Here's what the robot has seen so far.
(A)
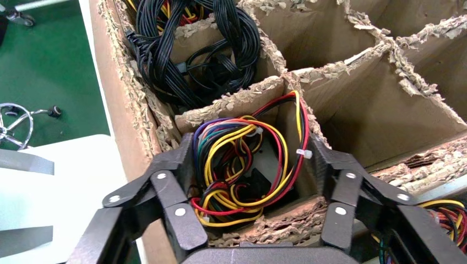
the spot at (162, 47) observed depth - 16.2cm.
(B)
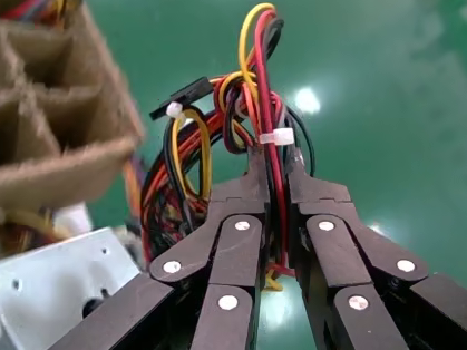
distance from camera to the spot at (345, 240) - 10.9cm.
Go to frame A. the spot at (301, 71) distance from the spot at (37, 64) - 151.1cm.
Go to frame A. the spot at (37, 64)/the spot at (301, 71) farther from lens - The spot at (37, 64).
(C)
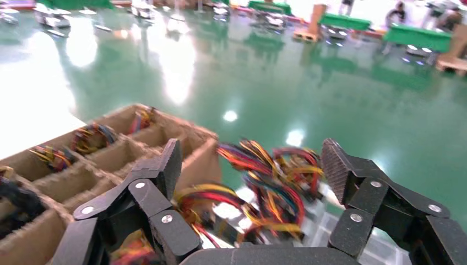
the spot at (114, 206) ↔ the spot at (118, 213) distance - 0.4cm.
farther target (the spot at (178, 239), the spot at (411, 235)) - The spot at (411, 235).
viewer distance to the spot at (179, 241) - 7.5cm.
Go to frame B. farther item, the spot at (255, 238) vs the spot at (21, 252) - The spot at (21, 252).
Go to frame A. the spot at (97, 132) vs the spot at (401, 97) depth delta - 91.1cm.
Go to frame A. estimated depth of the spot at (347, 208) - 8.5cm.
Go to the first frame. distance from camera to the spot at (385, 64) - 19.1cm.
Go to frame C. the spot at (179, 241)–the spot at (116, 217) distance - 3.4cm.
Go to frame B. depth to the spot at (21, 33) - 53.4cm.
